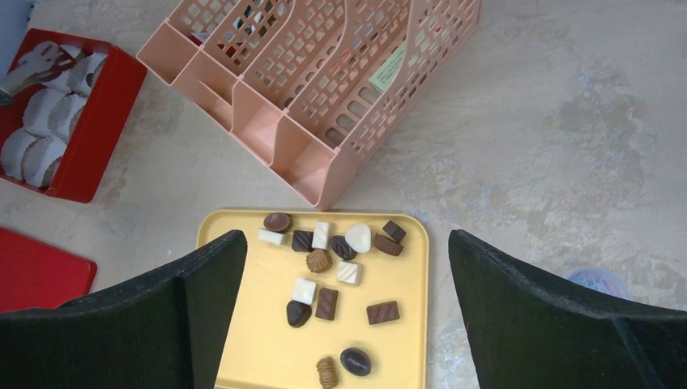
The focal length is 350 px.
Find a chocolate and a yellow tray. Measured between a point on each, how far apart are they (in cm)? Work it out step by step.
Chocolate: pixel (382, 312), depth ≈ 39.7 cm
Yellow tray: pixel (273, 354), depth ≈ 43.0 cm
Offset across the image ≈ 14.5 cm
Depth offset = 43.0 − 39.7 = 3.3 cm
Total distance = √(offset across the image² + depth offset²) = √(14.5² + 3.3²) = 14.9 cm
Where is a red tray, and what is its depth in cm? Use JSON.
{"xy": [94, 139], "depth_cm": 53.0}
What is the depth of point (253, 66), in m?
0.422
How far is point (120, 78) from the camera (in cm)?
54.0
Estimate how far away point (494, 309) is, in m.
0.103
